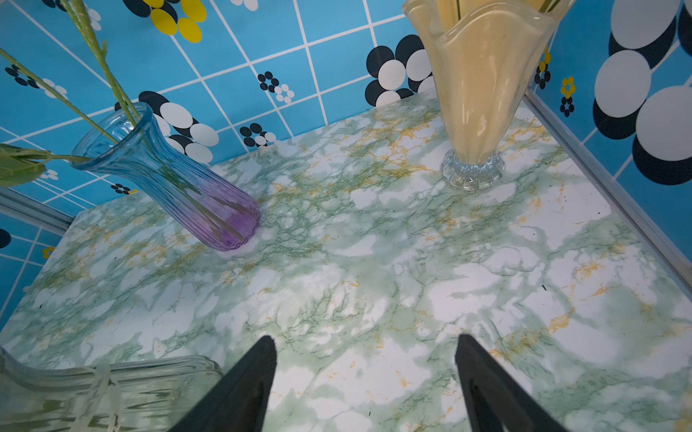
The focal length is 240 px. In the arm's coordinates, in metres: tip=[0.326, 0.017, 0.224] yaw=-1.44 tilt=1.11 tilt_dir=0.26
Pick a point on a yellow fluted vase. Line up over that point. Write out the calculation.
Yellow fluted vase: at (479, 93)
Going straight down, the gripper lands at: (409, 381)
Gap right in the image: about 0.107 m
Gap up in the image: about 0.218 m
Image right, in the arm's axes = (cos(yaw), sin(yaw)) = (cos(-1.44), sin(-1.44)) = (0.130, -0.991)
Image up, in the arm's axes = (-sin(yaw), cos(yaw)) = (0.991, 0.130)
Move = gap right * image right + gap up * image up = 0.107 * (0.130, -0.991) + 0.218 * (0.991, 0.130) = (0.230, -0.078) m
Goal = tip + move = (0.326, 0.017) + (0.230, -0.078) = (0.556, -0.061) m
Distance to move = sqrt(0.230^2 + (-0.078)^2) = 0.243 m
Already lined up (within 0.02 m)? 0.243 >= 0.02, so no
